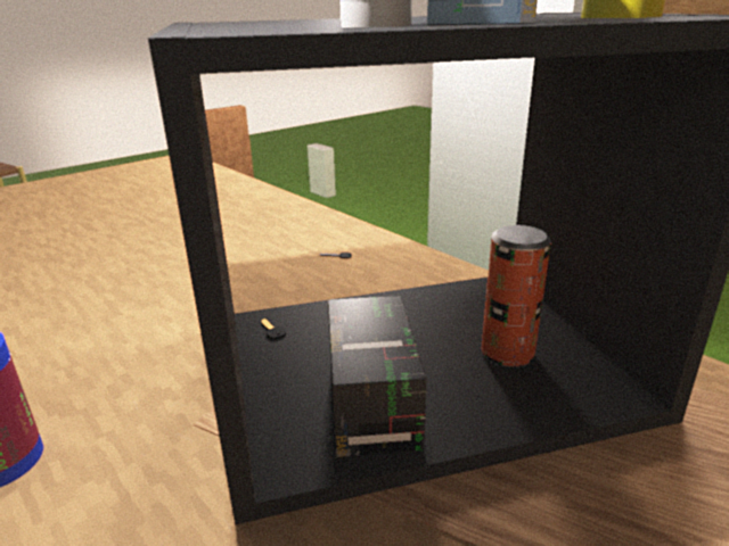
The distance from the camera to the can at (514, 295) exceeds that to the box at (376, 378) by 8.9 cm.
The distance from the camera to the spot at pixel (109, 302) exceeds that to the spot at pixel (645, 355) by 21.7 cm.
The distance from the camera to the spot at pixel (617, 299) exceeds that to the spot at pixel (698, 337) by 8.1 cm.
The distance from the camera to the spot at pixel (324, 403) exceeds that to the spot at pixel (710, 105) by 9.8 cm.
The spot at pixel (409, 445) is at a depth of 44.3 cm.
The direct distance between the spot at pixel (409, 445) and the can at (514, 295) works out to 16.8 cm.
